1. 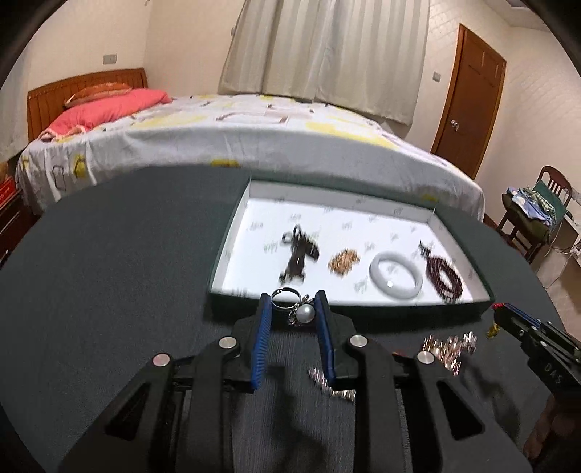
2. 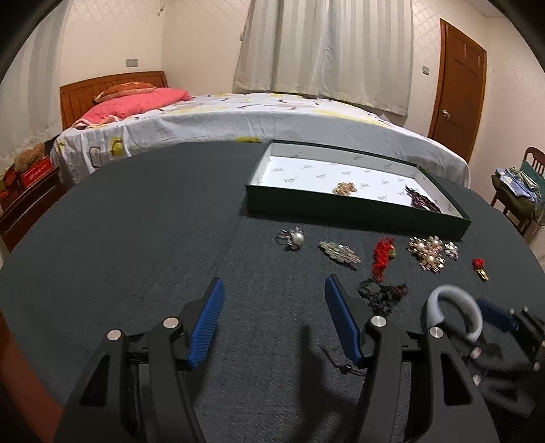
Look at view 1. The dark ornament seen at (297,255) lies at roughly 24cm from the camera.
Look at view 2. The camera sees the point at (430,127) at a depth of 157cm.
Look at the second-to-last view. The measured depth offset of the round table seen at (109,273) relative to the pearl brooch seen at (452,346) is 3cm.
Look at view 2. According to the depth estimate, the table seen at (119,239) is 19cm from the camera.
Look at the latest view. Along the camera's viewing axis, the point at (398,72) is 127cm out.
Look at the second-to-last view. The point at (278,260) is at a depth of 24cm.
